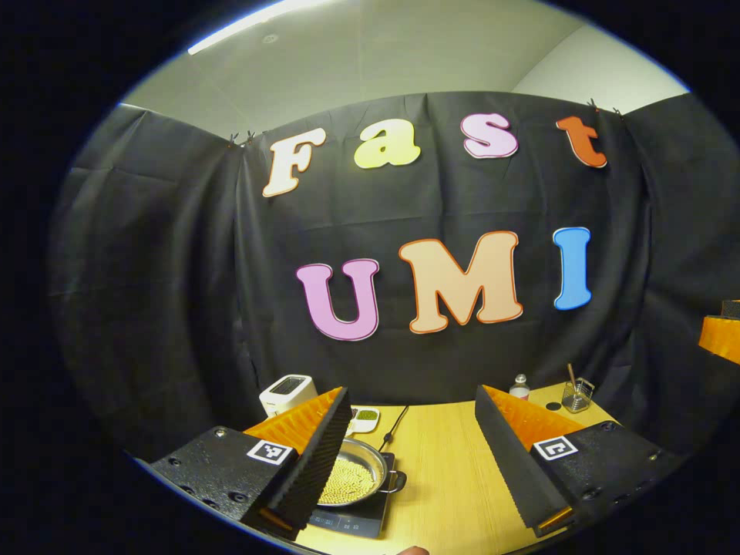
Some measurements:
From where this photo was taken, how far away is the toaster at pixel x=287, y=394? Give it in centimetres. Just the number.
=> 68
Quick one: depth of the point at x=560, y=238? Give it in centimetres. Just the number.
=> 62
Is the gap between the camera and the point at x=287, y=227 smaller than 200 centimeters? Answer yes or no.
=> yes
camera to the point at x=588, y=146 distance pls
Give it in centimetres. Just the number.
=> 53
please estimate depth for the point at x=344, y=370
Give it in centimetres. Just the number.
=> 82
